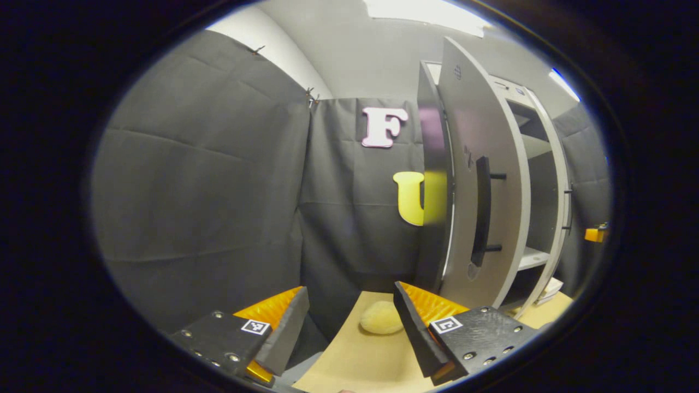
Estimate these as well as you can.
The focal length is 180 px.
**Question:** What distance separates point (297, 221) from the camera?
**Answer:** I'd say 92.4 centimeters.

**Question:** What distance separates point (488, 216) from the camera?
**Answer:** I'd say 15.0 centimeters.

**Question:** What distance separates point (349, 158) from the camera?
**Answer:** I'd say 98.1 centimeters.

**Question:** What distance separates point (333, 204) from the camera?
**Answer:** I'd say 94.1 centimeters.

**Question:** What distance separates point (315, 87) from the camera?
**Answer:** I'd say 201.2 centimeters.

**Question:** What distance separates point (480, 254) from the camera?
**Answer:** I'd say 15.5 centimeters.

